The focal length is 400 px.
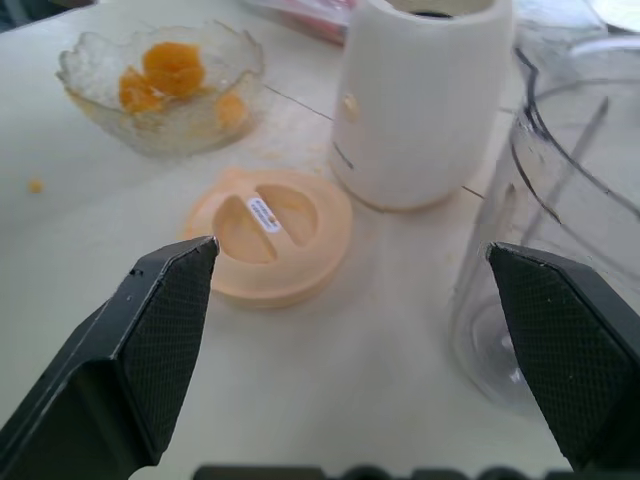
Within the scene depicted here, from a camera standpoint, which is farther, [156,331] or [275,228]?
[275,228]

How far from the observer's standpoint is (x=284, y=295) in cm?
26.1

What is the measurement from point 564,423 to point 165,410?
0.07m

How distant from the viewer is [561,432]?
0.07m

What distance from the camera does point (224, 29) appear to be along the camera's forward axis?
0.41 m

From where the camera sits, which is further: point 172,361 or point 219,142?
point 219,142

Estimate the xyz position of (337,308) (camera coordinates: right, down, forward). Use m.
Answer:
(0.014, 0.046, 0.274)

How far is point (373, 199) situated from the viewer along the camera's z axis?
1.059 feet

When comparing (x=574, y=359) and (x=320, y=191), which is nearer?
(x=574, y=359)

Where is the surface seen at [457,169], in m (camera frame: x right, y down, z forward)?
(0.106, -0.055, 0.296)

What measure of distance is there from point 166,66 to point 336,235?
0.28 meters

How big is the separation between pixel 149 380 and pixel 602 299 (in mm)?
77

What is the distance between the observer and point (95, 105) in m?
0.32

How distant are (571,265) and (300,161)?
31.3 centimetres

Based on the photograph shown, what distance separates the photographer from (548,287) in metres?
0.08

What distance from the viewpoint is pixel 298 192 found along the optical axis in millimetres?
313

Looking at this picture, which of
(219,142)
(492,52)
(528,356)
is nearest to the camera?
(528,356)

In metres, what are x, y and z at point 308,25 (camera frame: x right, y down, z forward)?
(-0.011, -0.288, 0.519)

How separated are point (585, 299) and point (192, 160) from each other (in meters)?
0.36

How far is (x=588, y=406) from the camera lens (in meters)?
0.06

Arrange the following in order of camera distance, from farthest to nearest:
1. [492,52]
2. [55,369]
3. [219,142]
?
1. [219,142]
2. [492,52]
3. [55,369]

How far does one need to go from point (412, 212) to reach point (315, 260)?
10.5 centimetres

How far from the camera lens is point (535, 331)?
0.262 feet
